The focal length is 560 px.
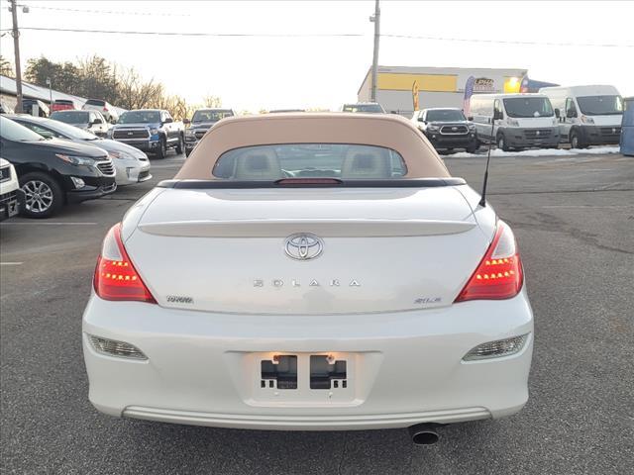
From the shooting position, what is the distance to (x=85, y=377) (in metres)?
3.31

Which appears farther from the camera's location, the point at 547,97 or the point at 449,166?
the point at 547,97

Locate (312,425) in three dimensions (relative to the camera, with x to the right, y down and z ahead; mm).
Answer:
(-17, 697, 2082)

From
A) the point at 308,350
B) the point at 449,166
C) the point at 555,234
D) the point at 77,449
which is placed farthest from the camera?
the point at 449,166

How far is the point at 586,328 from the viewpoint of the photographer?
13.2ft

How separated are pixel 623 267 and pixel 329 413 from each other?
4.65m

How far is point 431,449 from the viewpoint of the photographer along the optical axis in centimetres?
259

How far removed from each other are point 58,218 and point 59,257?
3038mm

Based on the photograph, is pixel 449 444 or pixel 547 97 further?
pixel 547 97

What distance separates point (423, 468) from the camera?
2441 millimetres

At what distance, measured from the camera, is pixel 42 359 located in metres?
3.58

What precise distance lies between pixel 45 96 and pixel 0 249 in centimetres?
5005

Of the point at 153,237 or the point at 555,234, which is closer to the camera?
the point at 153,237

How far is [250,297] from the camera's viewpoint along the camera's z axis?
82.9 inches

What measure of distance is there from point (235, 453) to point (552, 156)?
65.7 ft

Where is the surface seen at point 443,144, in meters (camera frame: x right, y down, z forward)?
(4.99, -3.66, 22.16)

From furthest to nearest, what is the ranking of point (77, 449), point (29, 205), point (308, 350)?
point (29, 205), point (77, 449), point (308, 350)

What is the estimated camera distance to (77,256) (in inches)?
250

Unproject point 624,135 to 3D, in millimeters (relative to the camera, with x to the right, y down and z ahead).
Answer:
(10626, -3542, 19359)

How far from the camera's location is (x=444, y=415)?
212 cm

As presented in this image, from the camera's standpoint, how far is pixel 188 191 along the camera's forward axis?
2770 millimetres

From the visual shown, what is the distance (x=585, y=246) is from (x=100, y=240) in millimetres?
5960

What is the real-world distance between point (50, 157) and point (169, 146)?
1319 centimetres
